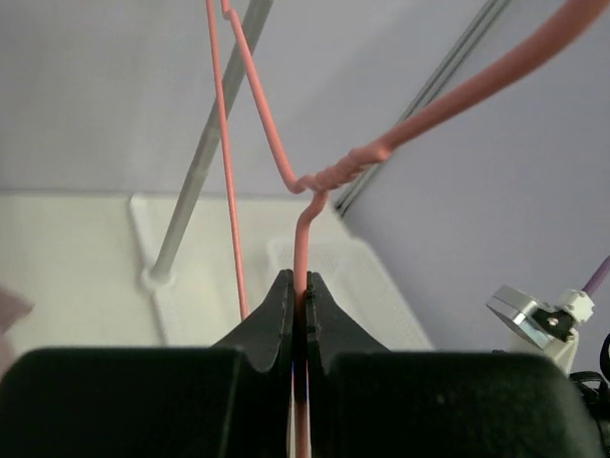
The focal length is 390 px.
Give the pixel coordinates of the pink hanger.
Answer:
(338,169)

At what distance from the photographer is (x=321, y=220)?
1015 millimetres

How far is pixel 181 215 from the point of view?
0.53 m

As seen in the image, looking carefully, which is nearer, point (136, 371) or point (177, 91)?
point (136, 371)

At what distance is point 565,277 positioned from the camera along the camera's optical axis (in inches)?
28.69

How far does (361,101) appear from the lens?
85.4cm

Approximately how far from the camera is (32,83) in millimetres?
523

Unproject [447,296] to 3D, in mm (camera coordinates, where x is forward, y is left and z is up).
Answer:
(914, -335, -158)

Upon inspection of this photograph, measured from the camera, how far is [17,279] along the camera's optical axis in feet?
1.78

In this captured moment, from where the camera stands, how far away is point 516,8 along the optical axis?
782 mm

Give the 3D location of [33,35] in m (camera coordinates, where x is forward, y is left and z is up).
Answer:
(0.482, 0.335, 0.239)

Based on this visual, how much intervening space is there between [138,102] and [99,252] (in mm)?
248

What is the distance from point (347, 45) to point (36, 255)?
24.58 inches

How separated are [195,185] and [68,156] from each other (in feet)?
0.93

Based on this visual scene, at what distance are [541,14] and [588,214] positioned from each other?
39.9 cm

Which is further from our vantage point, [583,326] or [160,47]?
[583,326]

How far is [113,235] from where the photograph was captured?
67.0 cm

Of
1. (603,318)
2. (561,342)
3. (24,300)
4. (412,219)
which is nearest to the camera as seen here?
(561,342)
